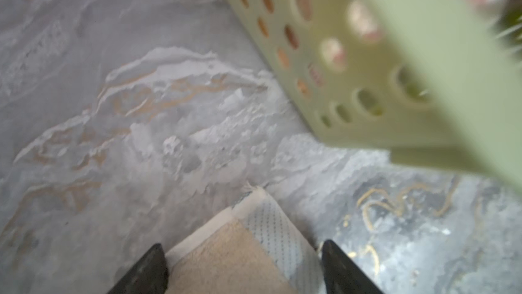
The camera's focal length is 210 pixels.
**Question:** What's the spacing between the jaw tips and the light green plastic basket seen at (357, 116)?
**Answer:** 2.9 inches.

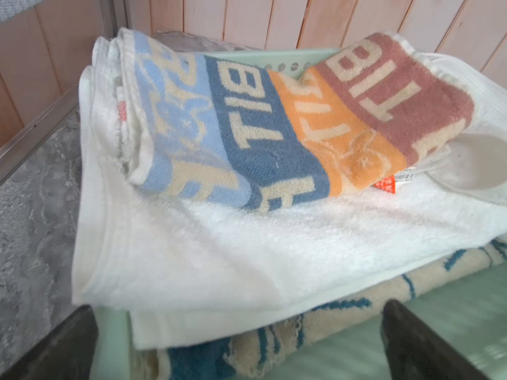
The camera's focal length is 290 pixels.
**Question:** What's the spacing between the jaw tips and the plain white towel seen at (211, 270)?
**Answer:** 1.4 inches.

